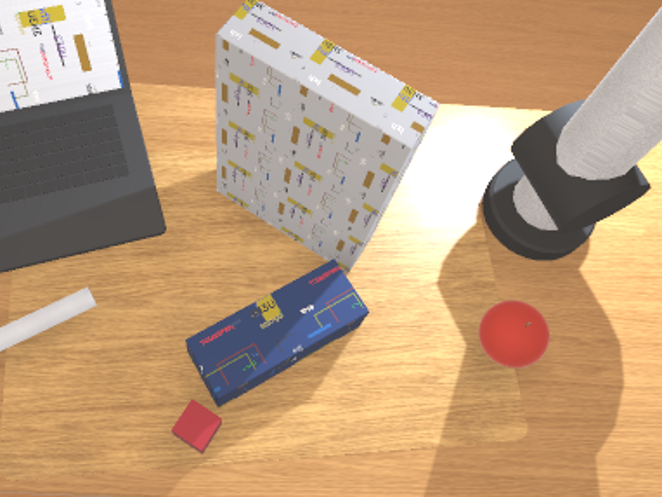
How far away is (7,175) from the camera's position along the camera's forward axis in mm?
850

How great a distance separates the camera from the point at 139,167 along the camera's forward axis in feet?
2.893

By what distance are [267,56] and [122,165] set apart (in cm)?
34.9

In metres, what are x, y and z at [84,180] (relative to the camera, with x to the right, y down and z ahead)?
(-0.316, -0.086, 0.862)

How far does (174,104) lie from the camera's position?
0.939 meters

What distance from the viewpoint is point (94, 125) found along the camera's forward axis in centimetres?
89.4

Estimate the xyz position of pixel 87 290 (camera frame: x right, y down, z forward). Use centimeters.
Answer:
(-28.8, 4.9, 79.9)

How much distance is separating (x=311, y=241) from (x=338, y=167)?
197mm

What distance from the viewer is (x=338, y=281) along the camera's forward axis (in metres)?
0.806

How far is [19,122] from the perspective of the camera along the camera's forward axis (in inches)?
34.66

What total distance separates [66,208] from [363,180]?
1.309ft

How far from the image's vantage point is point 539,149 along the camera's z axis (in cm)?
81.4

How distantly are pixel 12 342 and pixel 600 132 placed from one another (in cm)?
67.3

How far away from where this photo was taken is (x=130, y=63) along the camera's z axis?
1670mm
